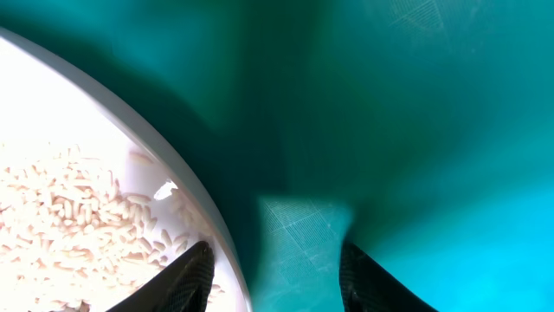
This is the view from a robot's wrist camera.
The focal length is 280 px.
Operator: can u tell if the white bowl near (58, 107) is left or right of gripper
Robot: left
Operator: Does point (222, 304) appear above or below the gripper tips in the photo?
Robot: below
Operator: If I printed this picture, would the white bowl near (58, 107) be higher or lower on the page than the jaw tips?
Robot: higher
